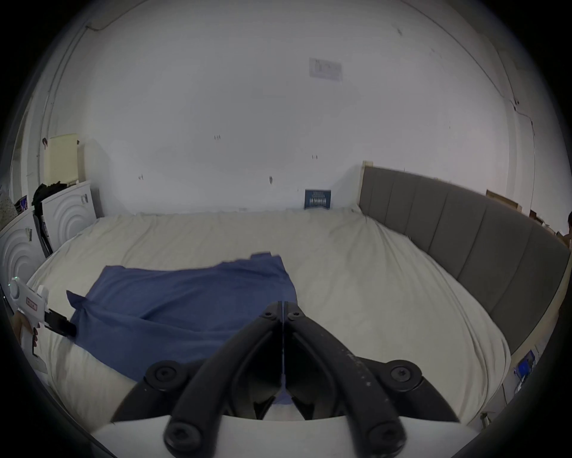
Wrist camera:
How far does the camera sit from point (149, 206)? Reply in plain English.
I'd say 99.4 cm.
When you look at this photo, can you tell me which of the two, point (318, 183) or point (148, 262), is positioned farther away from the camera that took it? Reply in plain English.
That would be point (318, 183).
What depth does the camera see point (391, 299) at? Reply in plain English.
Depth: 34.2 cm.
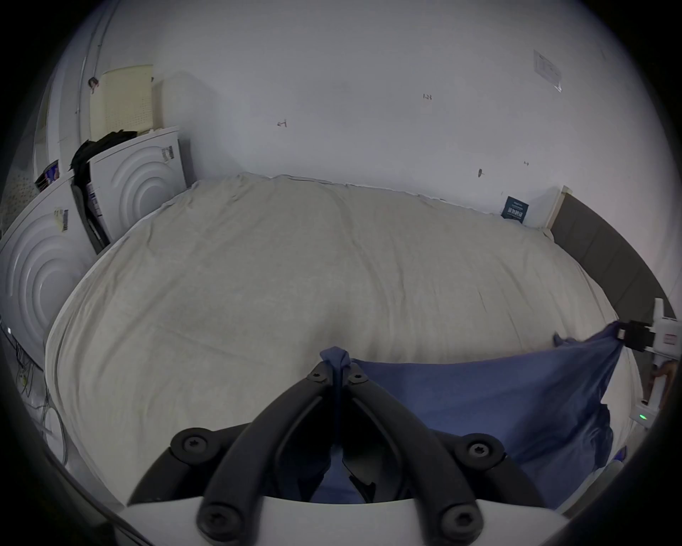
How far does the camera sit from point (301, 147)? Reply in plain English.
I'd say 83.4 cm.
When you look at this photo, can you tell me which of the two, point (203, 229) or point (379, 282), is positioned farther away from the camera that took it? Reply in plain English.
That would be point (203, 229).
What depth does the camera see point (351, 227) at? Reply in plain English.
Depth: 49.6 cm.
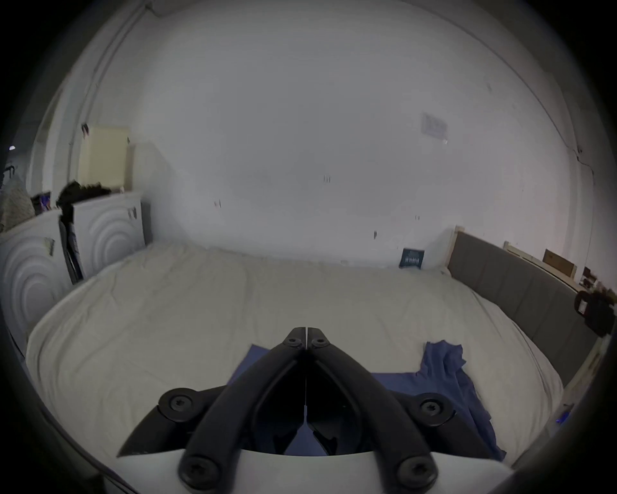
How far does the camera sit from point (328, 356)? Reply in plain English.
I'd say 7.6 cm.
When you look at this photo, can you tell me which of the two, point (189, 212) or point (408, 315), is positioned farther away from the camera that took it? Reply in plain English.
That would be point (189, 212).
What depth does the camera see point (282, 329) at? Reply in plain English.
Depth: 47.0 cm.
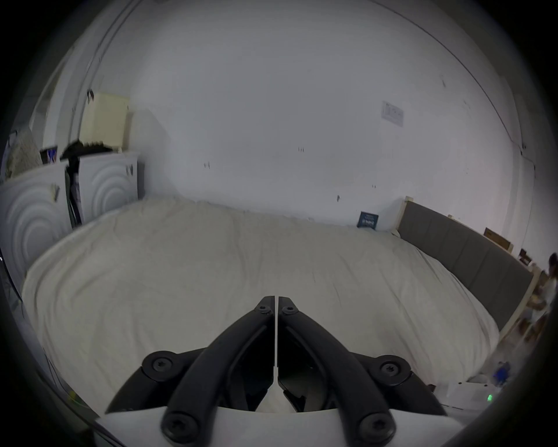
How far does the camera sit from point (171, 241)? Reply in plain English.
I'd say 53.0 cm.
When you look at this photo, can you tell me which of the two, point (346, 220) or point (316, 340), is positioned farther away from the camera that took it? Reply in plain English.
That would be point (346, 220).
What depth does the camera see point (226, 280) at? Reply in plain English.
Depth: 41.9 cm.
